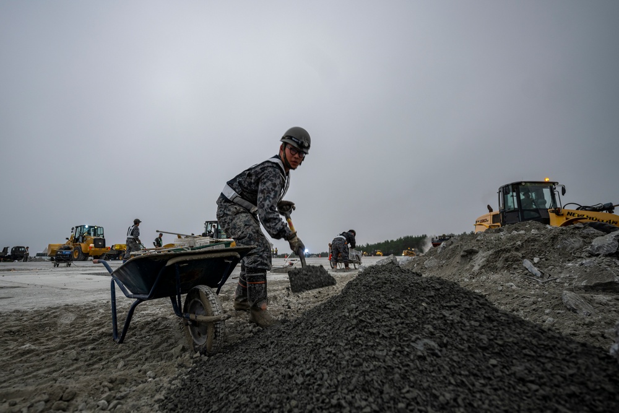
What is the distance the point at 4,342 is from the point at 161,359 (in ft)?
5.88

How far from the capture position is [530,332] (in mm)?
1680

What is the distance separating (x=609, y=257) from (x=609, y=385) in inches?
158

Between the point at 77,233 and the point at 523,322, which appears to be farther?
the point at 77,233

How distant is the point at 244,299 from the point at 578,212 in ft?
29.9

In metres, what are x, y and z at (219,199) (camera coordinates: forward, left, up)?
(3.36, 1.04, 0.09)

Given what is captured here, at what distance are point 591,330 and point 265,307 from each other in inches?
108

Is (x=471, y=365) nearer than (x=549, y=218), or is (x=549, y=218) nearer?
(x=471, y=365)

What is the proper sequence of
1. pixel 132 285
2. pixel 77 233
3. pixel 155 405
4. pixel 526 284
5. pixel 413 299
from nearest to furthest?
pixel 155 405 → pixel 413 299 → pixel 132 285 → pixel 526 284 → pixel 77 233

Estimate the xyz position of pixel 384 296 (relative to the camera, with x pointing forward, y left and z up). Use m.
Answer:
(2.31, -0.59, -0.71)

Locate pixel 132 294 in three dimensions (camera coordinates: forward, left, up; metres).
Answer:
(2.64, 1.61, -0.80)

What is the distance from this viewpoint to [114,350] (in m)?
2.64

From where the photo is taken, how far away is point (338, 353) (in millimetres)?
1740

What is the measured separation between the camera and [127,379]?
6.82 feet

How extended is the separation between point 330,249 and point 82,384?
11109 mm

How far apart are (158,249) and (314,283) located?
1.66m

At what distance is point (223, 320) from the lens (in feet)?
7.41

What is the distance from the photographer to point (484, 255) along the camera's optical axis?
548cm

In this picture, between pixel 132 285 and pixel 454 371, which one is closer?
pixel 454 371

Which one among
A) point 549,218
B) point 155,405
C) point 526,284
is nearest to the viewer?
point 155,405

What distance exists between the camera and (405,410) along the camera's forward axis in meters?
1.26

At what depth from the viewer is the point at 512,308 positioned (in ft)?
10.2

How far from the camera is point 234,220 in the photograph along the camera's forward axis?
3193 mm
